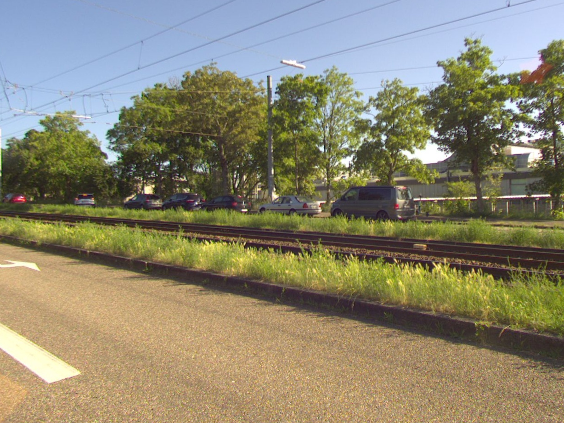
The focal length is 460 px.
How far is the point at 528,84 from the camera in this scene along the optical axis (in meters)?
25.4

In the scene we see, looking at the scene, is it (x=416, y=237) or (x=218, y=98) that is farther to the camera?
(x=218, y=98)

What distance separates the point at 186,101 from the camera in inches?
1738

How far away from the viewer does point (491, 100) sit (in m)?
23.6

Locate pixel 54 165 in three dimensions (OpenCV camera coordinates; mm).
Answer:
(-31557, -6329, 66521)

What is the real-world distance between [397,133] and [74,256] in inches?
1045

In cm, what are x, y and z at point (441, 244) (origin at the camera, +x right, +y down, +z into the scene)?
(453, 91, 1273)

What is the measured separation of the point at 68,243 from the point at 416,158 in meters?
27.0

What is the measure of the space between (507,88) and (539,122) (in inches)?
142

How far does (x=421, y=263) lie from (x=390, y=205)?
1383 cm

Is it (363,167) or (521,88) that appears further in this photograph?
(363,167)

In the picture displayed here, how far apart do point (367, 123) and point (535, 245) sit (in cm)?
2612

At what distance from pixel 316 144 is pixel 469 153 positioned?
13.6 metres

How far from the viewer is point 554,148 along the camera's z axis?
25041 mm

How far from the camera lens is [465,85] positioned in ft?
80.2

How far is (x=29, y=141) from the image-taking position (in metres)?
77.8

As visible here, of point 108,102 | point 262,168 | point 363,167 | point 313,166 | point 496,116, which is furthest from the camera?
point 313,166

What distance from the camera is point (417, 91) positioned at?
31917mm

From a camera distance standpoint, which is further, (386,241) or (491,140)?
(491,140)

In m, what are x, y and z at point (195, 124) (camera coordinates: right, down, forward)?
(-8.04, -8.04, 43.78)

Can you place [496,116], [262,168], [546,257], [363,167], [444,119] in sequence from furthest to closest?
[262,168], [363,167], [444,119], [496,116], [546,257]

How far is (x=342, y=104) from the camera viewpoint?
1601 inches

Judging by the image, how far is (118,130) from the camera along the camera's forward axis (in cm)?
4718
